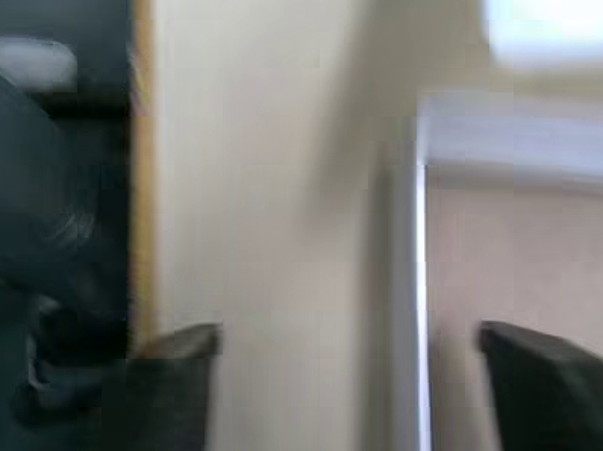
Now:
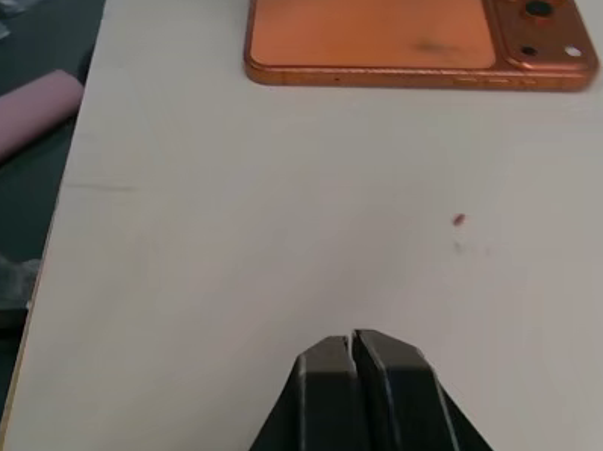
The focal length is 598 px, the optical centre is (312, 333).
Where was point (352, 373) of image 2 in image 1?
on the gripper
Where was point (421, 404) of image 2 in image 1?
on the gripper
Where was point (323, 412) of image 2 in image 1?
on the gripper
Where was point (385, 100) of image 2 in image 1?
out of view
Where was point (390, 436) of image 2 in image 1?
on the gripper
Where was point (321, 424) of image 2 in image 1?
on the gripper
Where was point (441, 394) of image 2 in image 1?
on the gripper
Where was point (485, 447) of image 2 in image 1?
on the gripper
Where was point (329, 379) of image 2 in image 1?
on the gripper
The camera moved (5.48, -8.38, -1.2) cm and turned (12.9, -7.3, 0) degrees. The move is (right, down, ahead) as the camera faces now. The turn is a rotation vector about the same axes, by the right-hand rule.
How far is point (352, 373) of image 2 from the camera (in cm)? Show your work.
In image 1: it moves with the camera, so can't triangulate
Depth ≈ 7.6 cm
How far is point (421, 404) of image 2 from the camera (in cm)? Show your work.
In image 1: it moves with the camera, so can't triangulate
Depth ≈ 6.9 cm
